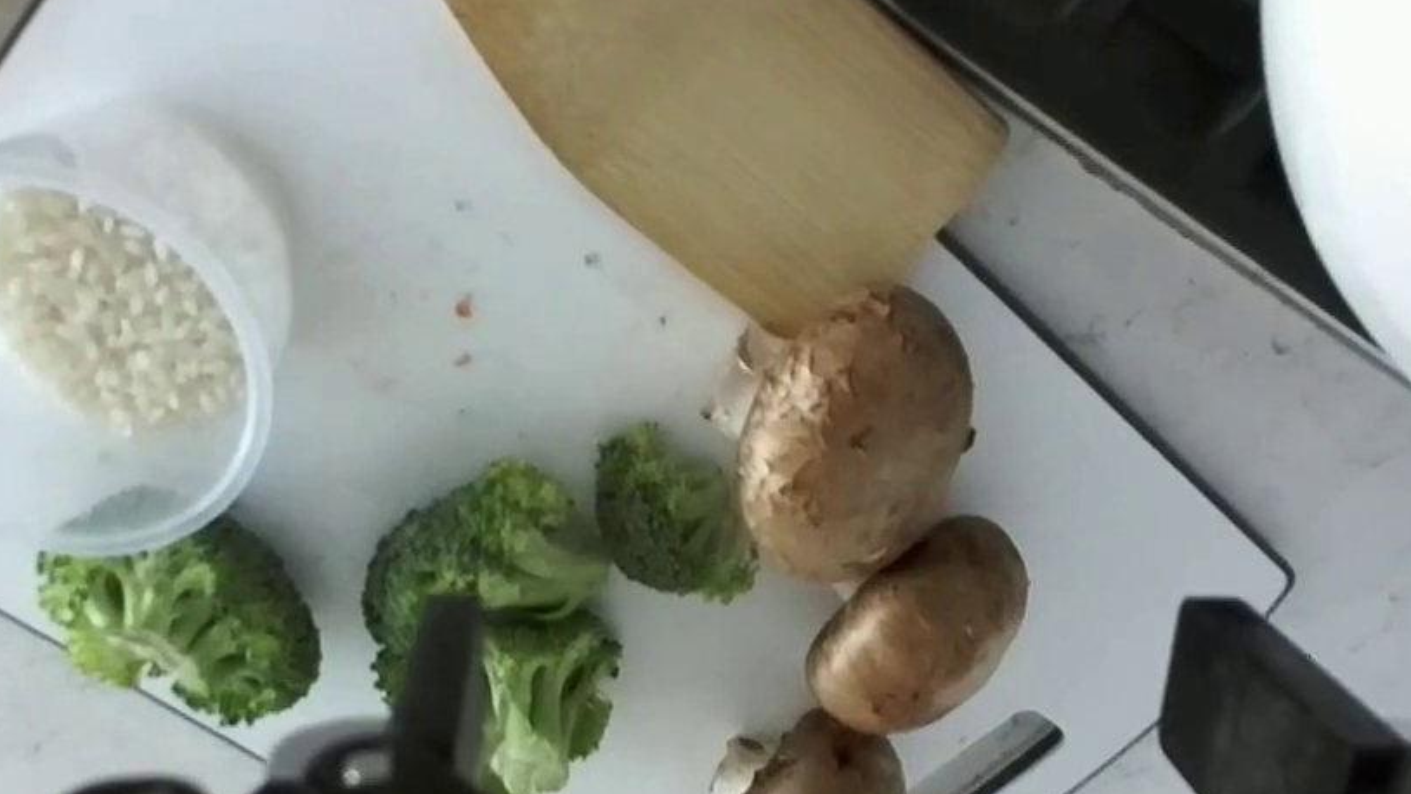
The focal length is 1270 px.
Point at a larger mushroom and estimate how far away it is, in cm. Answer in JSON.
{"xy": [853, 425], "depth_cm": 22.9}
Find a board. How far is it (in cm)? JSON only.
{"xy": [507, 330], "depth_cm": 26.7}
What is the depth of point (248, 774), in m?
0.346
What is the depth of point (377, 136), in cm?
24.5
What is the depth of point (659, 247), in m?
0.252
